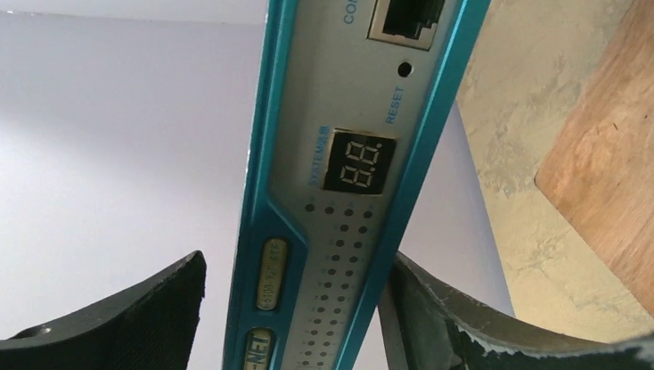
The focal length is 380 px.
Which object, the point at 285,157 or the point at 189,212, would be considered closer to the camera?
the point at 285,157

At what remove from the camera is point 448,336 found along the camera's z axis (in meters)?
0.075

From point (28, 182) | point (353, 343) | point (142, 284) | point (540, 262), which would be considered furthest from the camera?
point (28, 182)

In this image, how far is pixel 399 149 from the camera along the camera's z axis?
3.47 inches

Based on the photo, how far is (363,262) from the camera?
4.11 inches

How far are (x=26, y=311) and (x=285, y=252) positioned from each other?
19.45 inches

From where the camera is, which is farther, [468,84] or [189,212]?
[468,84]

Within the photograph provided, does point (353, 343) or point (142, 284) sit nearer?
point (142, 284)

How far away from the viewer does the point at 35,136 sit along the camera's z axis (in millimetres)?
525

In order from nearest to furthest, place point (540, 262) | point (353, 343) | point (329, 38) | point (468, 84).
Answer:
point (329, 38), point (353, 343), point (540, 262), point (468, 84)

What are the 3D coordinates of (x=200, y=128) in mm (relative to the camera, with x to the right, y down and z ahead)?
(-190, -84, 567)

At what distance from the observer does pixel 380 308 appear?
0.439 feet

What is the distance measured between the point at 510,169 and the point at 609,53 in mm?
183

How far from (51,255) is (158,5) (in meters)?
0.419

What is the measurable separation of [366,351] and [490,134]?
0.341m

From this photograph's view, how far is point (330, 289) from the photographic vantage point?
0.353ft

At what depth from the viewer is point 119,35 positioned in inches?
24.42

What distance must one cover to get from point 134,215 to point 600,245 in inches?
20.80

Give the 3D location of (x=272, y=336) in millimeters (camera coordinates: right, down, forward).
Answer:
(-16, 44, 111)

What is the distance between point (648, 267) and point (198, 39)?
658 millimetres

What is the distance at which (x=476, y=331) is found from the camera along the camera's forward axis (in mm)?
72

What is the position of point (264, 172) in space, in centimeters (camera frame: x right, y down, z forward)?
(-1.4, -0.3, 8.5)

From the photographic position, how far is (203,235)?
1.638 ft
